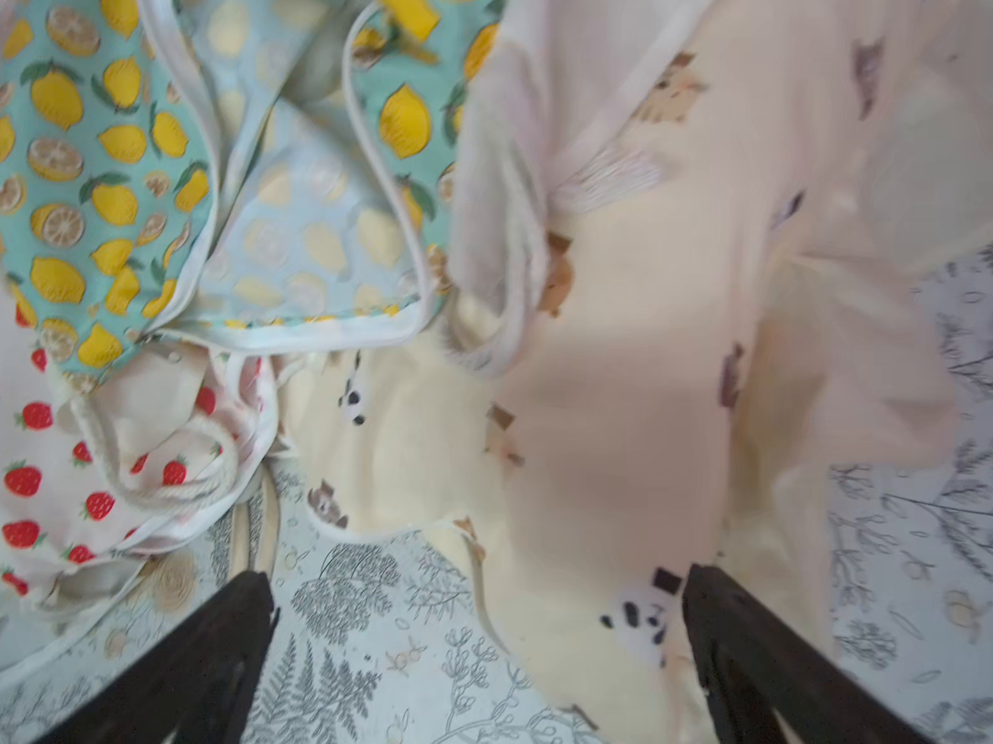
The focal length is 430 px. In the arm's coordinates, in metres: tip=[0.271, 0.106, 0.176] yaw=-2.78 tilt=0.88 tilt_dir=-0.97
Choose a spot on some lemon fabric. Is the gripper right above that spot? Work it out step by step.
Lemon fabric: pixel (97, 150)
Where the gripper would land: (533, 577)
Offset right in the image ≈ -0.217 m
Offset up in the image ≈ 0.191 m
Image right, in the arm's axes = (cos(yaw), sin(yaw)) = (cos(-2.78), sin(-2.78)) = (-0.935, -0.354)
Image up, in the arm's axes = (-sin(yaw), cos(yaw)) = (0.354, -0.935)
Move = offset right × image right + offset up × image up = -0.217 × (-0.935, -0.354) + 0.191 × (0.354, -0.935) = (0.271, -0.102) m
New position = tip + move = (0.271, 0.106) + (0.271, -0.102) = (0.542, 0.004) m
Distance to move = √(0.271² + (-0.102)²) = 0.290 m
Lined up (within 0.02 m)? 0.290 ≥ 0.02, so no
